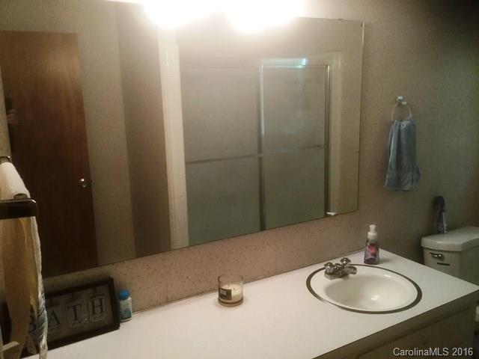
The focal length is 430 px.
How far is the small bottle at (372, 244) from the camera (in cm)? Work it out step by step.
Edges: (371, 224), (371, 264)
True span ~ 19.6 cm
Apparent span = 264 - 224 = 40 px
Depth = focal length * true span / apparent span = 430 * 19.6 / 40 = 210.7 cm
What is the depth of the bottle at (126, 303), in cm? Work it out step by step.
Edges: (124, 289), (126, 321)
True span ~ 11.8 cm
Apparent span = sqrt((126 - 124)**2 + (321 - 289)**2) = 32 px
Depth = focal length * true span / apparent span = 430 * 11.8 / 32 = 158.6 cm
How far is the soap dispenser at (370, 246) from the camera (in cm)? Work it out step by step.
Edges: (371, 224), (371, 264)
True span ~ 19.6 cm
Apparent span = 264 - 224 = 40 px
Depth = focal length * true span / apparent span = 430 * 19.6 / 40 = 210.7 cm
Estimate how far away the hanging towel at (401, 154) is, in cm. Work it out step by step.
Edges: (408, 117), (400, 190)
True span ~ 37.4 cm
Apparent span = sqrt((408 - 400)**2 + (190 - 117)**2) = 73 px
Depth = focal length * true span / apparent span = 430 * 37.4 / 73 = 220.3 cm
